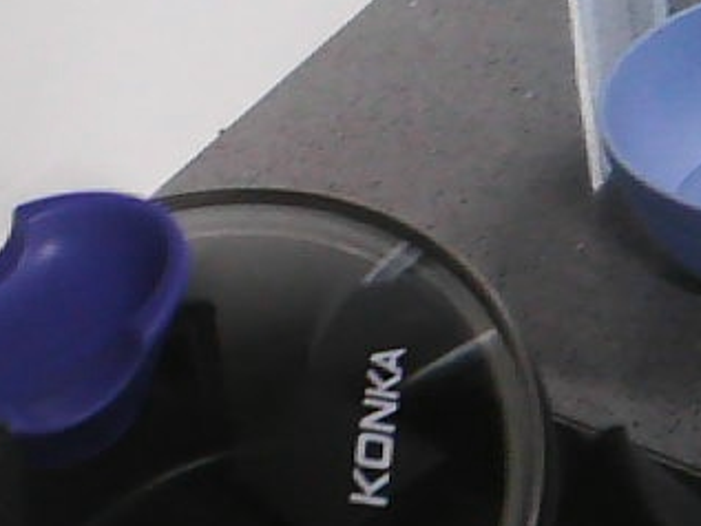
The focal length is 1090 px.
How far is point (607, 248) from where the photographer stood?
45.6 cm

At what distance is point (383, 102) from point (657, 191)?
0.782 feet

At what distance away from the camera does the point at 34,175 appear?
19.81 inches

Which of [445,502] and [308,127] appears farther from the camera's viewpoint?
[308,127]

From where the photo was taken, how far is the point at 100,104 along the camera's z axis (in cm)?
52.3

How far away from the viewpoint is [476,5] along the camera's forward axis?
0.637 m

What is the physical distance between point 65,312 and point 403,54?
0.440 m

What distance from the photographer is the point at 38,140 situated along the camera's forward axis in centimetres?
50.0

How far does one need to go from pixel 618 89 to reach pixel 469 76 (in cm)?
16.8

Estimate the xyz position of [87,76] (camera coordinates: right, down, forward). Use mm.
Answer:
(-126, -89, 511)

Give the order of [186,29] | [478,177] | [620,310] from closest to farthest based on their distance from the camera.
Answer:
1. [620,310]
2. [478,177]
3. [186,29]

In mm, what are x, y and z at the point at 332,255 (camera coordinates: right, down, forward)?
(-4, -2, 259)

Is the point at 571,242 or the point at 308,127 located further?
the point at 308,127

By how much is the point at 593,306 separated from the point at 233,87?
25.3 centimetres

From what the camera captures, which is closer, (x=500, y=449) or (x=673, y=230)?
(x=500, y=449)

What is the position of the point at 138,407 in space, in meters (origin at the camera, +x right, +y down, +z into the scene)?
(-0.039, 0.026, 0.200)

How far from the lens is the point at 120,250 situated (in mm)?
207

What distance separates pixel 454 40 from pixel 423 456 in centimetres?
44.5

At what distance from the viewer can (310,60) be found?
63.6cm

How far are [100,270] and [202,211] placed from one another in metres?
0.082

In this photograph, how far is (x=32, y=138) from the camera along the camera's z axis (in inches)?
19.53

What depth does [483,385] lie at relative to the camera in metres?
0.212

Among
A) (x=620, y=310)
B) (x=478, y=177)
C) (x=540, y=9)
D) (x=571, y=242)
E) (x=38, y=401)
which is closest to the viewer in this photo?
(x=38, y=401)
